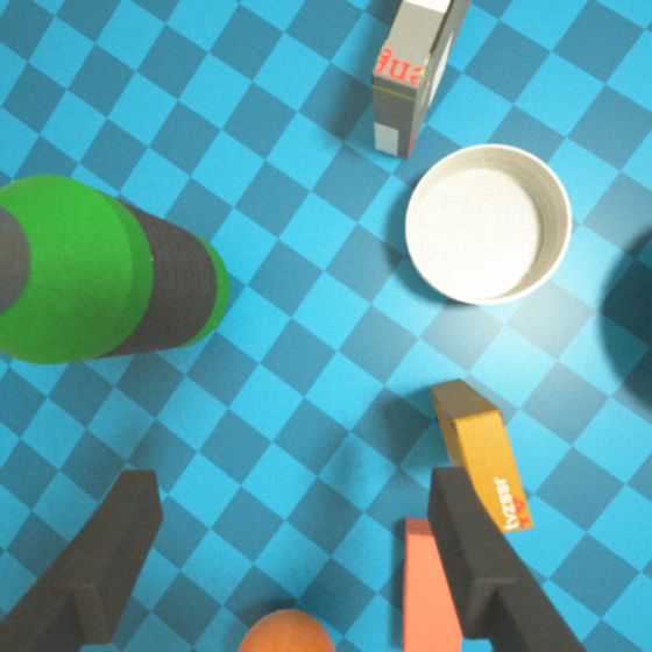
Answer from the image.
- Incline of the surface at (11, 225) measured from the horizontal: 89 degrees
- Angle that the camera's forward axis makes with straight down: 8 degrees
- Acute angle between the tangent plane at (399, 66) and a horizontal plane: 0 degrees
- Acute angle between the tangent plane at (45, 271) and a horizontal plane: 56 degrees
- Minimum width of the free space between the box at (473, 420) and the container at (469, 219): 0.031 metres
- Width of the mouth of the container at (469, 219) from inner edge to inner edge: 0.057 metres
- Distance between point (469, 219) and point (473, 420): 0.095 metres
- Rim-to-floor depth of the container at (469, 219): 0.018 metres
